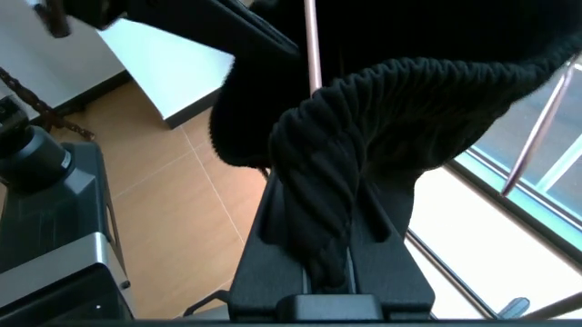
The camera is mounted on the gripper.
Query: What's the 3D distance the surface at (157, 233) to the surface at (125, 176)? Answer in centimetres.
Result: 49.0 cm
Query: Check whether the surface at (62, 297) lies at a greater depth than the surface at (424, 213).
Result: no
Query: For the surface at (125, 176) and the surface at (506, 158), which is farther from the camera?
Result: the surface at (125, 176)
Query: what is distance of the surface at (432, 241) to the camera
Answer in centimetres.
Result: 107.9 cm
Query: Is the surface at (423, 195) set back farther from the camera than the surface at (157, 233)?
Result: no
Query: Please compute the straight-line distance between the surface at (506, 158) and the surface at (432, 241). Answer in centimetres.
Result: 45.3 cm
